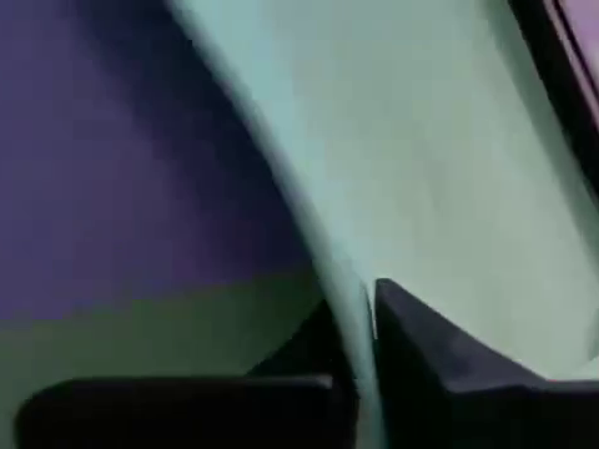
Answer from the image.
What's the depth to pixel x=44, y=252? 11.1 cm.
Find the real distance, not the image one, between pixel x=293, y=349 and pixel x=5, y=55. 11.4 cm.
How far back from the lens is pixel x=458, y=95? 17.4 cm.
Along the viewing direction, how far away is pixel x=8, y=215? 10.9 cm.
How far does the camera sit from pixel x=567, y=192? 18.8 cm.
